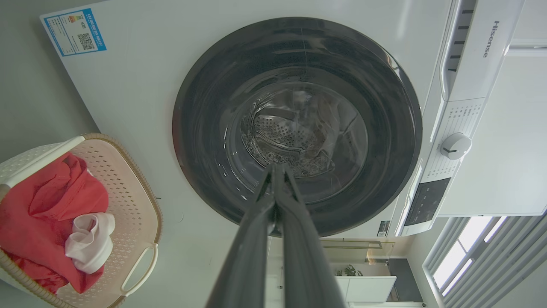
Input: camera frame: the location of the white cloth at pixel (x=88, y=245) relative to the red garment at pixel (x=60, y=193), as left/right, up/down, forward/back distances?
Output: right: 0.020 m, down: 0.101 m and forward: 0.034 m
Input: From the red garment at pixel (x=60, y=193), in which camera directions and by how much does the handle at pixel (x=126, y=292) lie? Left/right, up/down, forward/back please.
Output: right: 0.073 m, down: 0.205 m and forward: 0.059 m
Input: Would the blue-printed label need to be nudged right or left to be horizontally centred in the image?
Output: right
